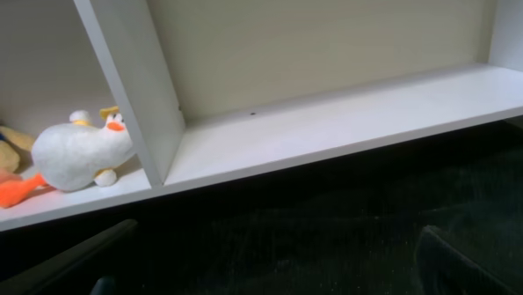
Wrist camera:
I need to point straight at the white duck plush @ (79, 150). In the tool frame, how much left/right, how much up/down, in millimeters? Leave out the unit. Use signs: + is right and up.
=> -220, -83
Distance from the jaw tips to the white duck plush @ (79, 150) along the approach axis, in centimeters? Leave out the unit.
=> 18.9
